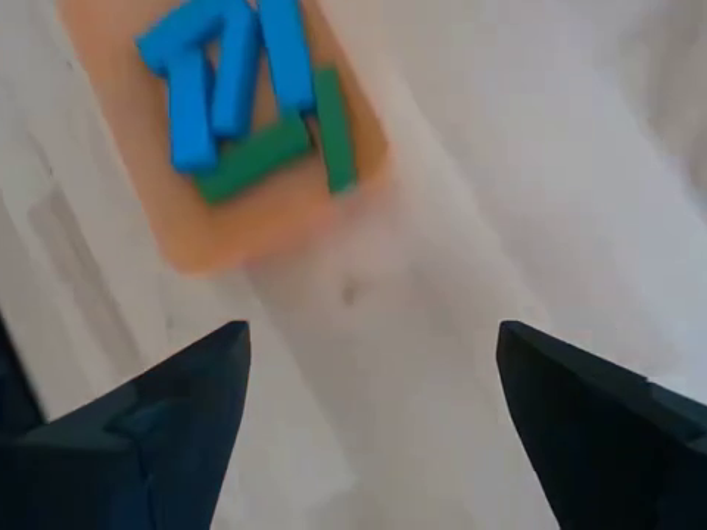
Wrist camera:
camera range to the spot at column 582, row 131 (millimeters):
263
viewer distance to the spot at column 335, row 167 (millimeters):
270
estimated depth of the spot at column 411, row 217 (millimeters):
282
the spot at column 445, row 435 depth (from camera) (millimeters):
279
Distance (the spot at column 411, row 217, the spot at column 445, row 435) (millimeters):
128
